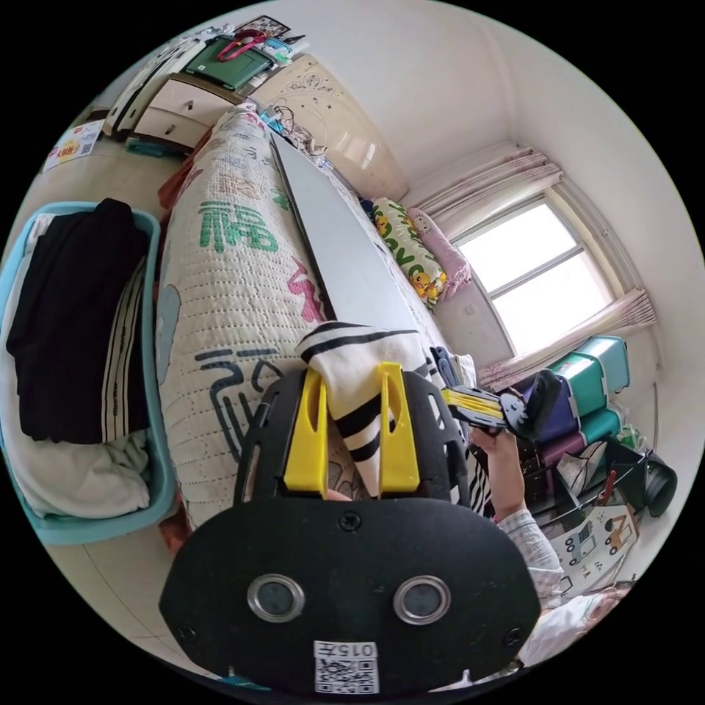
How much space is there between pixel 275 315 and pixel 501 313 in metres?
2.730

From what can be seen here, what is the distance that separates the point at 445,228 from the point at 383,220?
0.934m

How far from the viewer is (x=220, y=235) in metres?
0.186

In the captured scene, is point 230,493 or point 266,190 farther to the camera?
point 266,190

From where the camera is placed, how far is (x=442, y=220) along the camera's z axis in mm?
2093

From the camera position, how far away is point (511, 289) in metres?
2.026

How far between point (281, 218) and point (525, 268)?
9.683ft

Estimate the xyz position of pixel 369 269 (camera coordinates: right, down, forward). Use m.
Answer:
(0.042, -0.246, 0.531)

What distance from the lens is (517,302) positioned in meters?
2.000

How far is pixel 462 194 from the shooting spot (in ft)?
6.163

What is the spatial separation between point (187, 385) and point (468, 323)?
250.5cm

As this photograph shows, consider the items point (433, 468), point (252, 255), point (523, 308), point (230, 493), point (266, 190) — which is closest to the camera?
point (433, 468)

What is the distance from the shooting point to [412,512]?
4.6cm

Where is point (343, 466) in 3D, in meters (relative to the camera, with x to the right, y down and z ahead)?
(-0.010, 0.094, 0.166)

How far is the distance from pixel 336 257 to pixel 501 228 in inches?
120.77

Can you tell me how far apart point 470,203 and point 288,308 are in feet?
9.566

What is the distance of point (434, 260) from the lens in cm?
168.9

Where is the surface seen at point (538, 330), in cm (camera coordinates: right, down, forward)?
(220.3, -34.9, 185.3)

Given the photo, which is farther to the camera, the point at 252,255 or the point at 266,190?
the point at 266,190

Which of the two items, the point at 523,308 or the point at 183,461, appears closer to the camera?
the point at 183,461

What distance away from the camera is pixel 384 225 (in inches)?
68.50

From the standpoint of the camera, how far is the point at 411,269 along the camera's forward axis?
5.417 feet

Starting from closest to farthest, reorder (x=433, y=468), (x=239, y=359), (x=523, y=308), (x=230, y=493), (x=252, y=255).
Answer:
(x=433, y=468), (x=230, y=493), (x=239, y=359), (x=252, y=255), (x=523, y=308)
